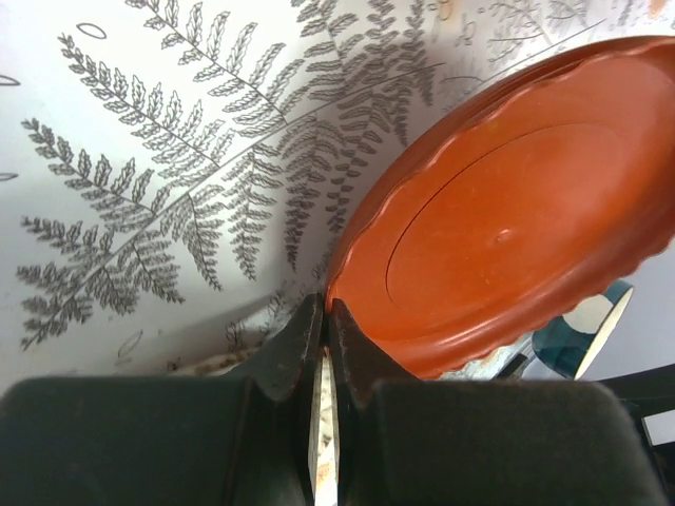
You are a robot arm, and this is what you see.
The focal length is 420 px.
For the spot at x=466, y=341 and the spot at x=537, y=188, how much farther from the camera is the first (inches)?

About 2.3 inches.

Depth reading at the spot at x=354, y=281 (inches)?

About 6.1 inches.

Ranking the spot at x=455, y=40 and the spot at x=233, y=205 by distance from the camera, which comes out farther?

The spot at x=455, y=40.

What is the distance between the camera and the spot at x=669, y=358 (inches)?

About 21.2 inches.

